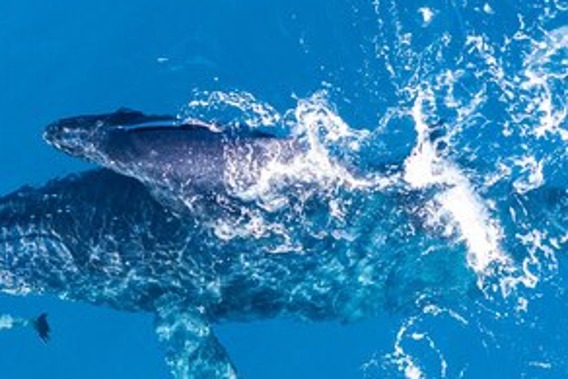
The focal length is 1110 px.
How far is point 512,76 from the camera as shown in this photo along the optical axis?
22592 mm

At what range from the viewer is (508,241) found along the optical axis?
72.2 feet

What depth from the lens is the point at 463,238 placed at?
21872 mm

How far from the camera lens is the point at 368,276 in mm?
21806

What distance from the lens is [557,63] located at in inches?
886

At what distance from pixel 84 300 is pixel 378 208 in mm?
6347

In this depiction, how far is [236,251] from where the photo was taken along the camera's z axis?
2141 centimetres

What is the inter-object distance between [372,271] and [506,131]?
3974 mm

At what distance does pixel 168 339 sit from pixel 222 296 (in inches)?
53.8

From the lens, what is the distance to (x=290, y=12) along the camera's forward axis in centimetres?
2423

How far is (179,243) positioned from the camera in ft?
70.0

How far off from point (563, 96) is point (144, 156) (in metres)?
8.79

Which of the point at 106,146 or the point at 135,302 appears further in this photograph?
the point at 135,302

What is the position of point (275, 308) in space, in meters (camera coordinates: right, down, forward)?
(-0.18, 2.39, 22.24)

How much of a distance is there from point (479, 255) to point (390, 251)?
181cm

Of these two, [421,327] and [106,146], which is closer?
[106,146]

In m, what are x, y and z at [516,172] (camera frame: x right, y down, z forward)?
(4.67, -0.35, 22.12)

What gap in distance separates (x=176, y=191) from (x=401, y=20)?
260 inches

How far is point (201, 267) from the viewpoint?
70.7 ft

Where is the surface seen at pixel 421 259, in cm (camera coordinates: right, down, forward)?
(271, 138, 2177)
